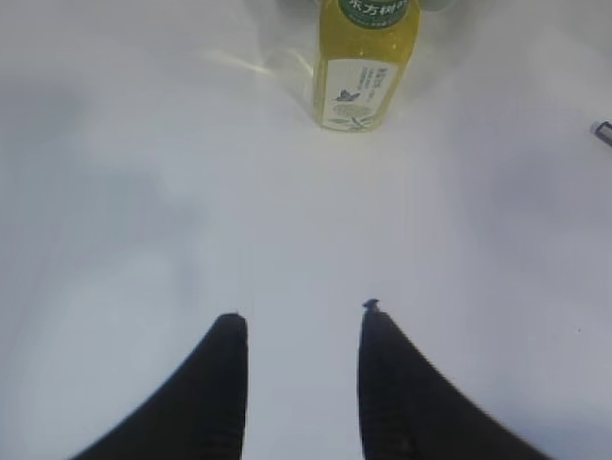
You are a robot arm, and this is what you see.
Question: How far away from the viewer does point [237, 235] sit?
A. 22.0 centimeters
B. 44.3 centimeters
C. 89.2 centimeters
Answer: B

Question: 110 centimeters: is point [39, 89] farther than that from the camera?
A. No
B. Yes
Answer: A

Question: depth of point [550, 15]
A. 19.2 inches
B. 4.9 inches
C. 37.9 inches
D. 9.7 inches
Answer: A

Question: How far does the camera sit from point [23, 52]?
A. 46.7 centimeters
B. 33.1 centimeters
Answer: A

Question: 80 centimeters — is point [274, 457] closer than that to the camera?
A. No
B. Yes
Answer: B

